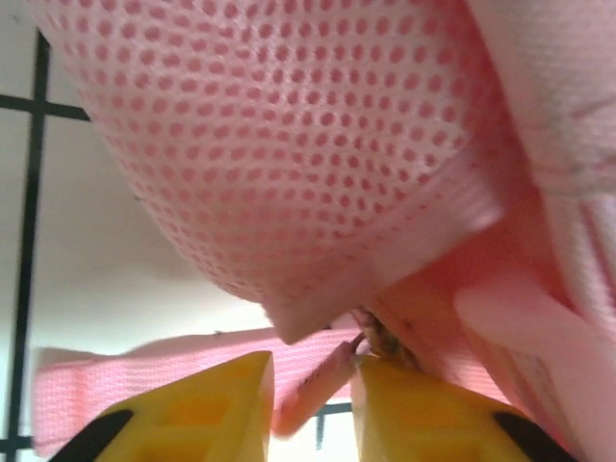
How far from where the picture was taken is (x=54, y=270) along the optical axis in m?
0.115

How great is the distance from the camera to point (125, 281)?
122mm

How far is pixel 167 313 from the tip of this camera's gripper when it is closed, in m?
0.059

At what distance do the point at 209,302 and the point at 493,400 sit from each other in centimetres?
9.4

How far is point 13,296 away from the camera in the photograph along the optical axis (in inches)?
4.39

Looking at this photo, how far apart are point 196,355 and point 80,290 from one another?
4.3cm

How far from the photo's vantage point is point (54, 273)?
4.53 inches

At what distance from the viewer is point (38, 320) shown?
0.114m

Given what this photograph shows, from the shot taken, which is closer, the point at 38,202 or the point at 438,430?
the point at 438,430

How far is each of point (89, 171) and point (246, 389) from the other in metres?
0.088

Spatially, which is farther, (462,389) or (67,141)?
(67,141)

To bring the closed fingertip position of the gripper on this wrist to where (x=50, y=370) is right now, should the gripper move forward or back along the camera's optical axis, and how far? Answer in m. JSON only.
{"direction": "forward", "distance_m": 0.021}

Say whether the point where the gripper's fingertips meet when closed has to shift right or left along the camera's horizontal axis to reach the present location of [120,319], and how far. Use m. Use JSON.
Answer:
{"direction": "left", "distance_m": 0.061}

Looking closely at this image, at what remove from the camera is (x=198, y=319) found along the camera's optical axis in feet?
0.431

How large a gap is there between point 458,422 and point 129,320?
103 mm

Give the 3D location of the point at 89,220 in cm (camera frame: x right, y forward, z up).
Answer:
(-6.8, 11.8, 0.4)

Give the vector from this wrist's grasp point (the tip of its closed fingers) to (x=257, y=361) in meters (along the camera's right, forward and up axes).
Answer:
(-0.012, -0.010, 0.006)

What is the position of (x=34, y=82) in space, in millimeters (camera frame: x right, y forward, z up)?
(-82, 113, 45)

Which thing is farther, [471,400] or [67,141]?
[67,141]

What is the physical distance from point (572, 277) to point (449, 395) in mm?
32

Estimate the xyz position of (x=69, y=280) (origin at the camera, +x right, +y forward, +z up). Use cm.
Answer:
(-7.3, 11.6, -1.5)

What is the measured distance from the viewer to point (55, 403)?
0.115 metres

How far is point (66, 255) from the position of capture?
0.381ft

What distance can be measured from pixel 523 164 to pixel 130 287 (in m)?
0.115

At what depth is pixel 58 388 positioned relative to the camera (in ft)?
0.379
